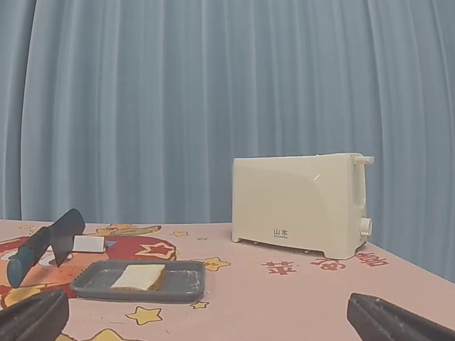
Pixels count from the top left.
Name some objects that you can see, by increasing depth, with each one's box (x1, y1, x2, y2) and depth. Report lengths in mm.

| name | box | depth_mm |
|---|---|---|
| dark gray tray | [72, 260, 205, 303] | 356 |
| cream toaster | [232, 153, 374, 259] | 442 |

